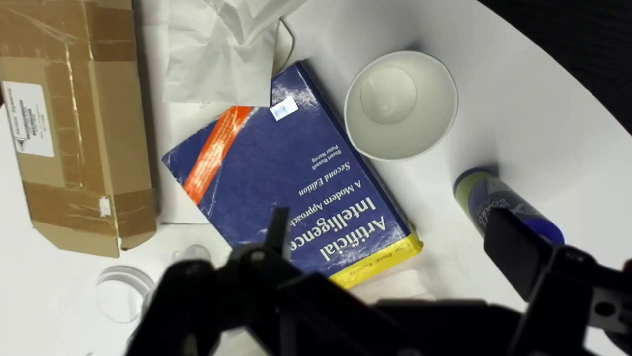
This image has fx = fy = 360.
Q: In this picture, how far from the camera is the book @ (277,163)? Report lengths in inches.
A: 15.0 in
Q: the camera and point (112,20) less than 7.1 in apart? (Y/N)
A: N
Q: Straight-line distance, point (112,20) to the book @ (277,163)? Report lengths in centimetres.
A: 20.7 cm
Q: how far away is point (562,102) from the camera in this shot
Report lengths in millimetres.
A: 383 mm
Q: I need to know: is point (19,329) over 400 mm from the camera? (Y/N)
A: Y
